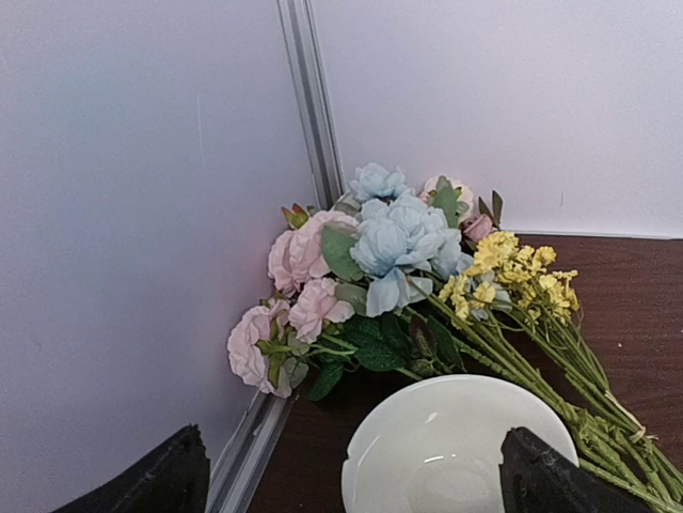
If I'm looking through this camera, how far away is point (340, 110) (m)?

0.435

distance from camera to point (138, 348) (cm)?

19.4

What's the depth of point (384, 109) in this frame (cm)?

42.0

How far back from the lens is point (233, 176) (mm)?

295

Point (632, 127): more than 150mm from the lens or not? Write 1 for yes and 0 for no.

1

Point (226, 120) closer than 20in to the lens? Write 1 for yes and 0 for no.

1

